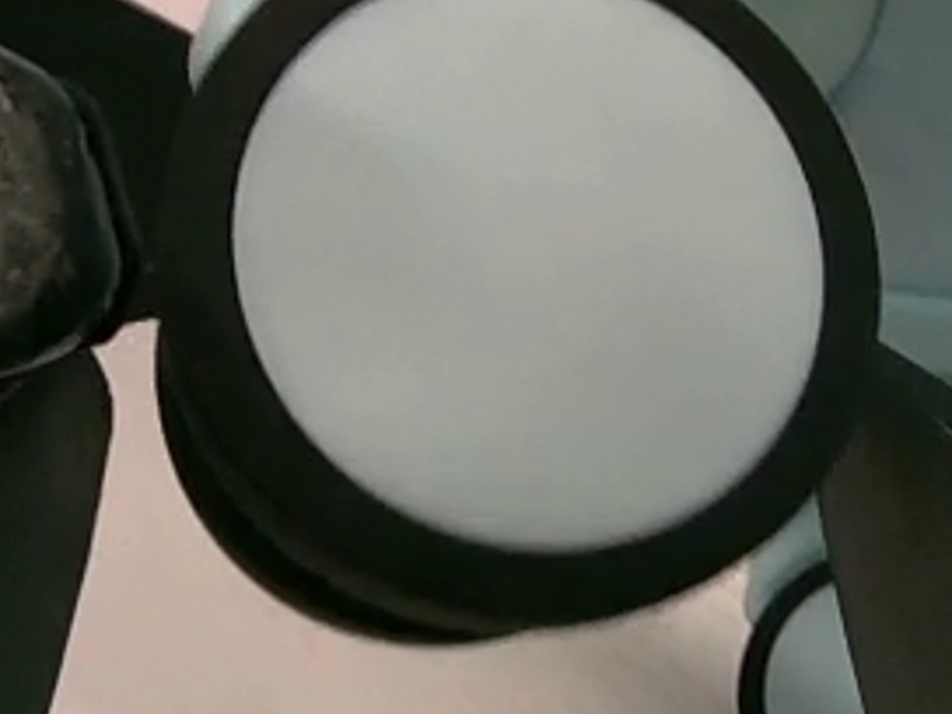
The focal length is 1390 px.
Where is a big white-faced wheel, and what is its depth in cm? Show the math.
Position in the image: (516, 260)
Opposite edges: (162, 293), (871, 257)
Size in pixels = √((871 − 162)² + (293 − 257)²) = 710 px
True size ≈ 5.4 cm
Distance = focal length × true size / size in pixels = 1390 × 5.4 / 710 = 10.6 cm
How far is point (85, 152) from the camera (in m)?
0.068
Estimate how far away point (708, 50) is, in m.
0.110
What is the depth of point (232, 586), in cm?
37.0
